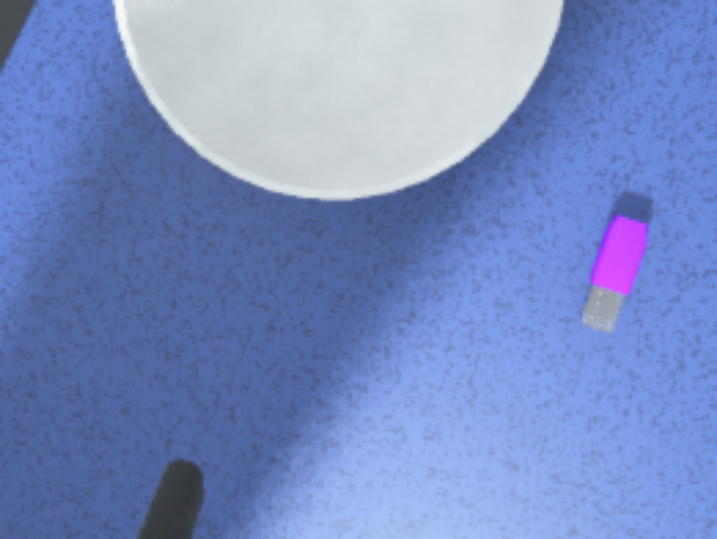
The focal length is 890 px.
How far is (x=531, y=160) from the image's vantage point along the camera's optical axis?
321 millimetres

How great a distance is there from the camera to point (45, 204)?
36.0cm

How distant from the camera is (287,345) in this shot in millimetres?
346

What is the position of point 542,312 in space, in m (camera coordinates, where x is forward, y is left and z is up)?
(0.326, -0.068, -0.016)

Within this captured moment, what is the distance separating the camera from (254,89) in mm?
326

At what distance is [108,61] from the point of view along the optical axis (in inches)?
13.76

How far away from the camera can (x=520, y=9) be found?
294 mm

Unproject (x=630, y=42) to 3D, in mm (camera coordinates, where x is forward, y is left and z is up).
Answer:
(310, -98, 82)

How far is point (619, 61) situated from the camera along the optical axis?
0.312 meters

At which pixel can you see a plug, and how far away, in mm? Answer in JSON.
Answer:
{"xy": [613, 270], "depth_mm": 306}

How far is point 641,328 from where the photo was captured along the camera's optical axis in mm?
320
